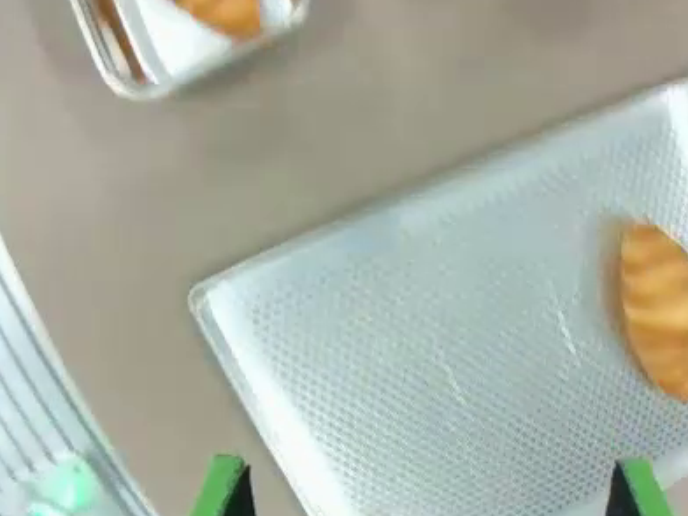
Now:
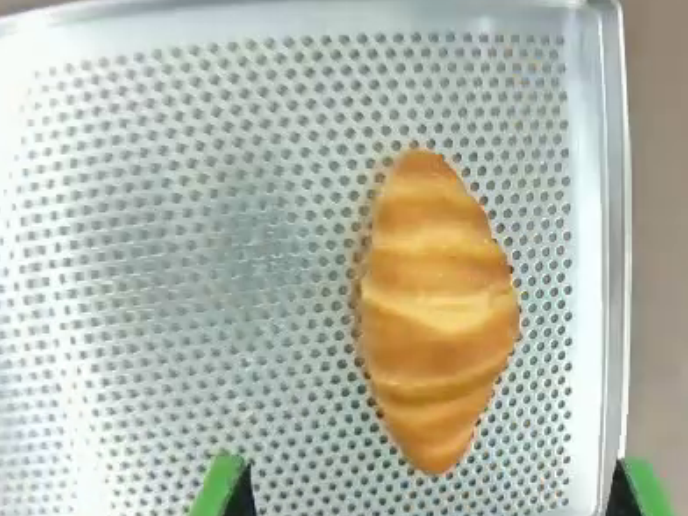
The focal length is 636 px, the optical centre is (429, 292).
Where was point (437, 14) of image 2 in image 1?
[620, 127]
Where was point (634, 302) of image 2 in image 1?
out of view
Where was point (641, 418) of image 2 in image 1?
out of view
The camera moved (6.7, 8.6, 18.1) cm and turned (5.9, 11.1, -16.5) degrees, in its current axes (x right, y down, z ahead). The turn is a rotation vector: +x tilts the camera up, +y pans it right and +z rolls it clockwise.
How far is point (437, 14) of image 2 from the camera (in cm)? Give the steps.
Same point in image 1: (620, 127)
Lens distortion: too large to triangulate
Depth by eye ≈ 27.1 cm
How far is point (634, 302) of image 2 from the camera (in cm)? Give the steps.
Same point in image 1: out of view, so can't triangulate
Depth by eye ≈ 33.3 cm
